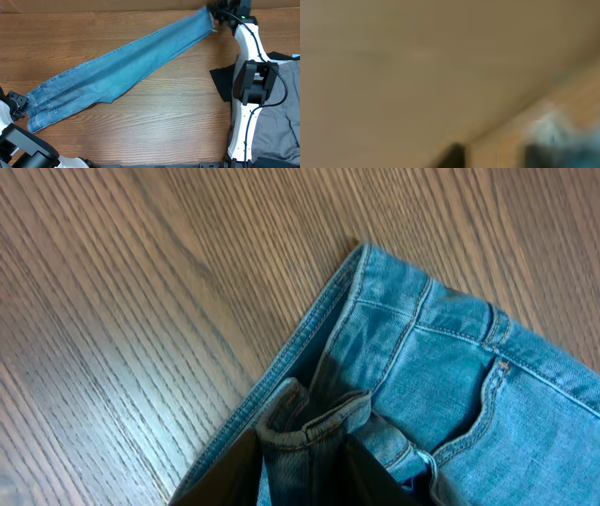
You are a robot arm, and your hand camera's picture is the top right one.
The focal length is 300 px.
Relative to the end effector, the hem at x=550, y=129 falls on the right.
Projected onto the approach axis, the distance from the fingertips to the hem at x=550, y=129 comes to 5.7 in.
